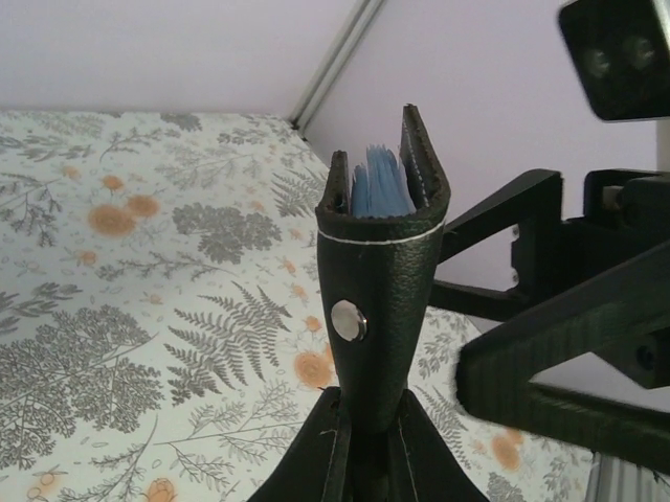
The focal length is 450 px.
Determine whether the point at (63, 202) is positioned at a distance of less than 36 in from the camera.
yes
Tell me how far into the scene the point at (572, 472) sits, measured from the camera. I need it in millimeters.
545 mm
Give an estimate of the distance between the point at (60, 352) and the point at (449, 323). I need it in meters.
0.457 m
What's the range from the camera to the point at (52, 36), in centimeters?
44.4 cm
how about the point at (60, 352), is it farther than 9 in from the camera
yes
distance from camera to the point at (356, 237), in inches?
2.5 in
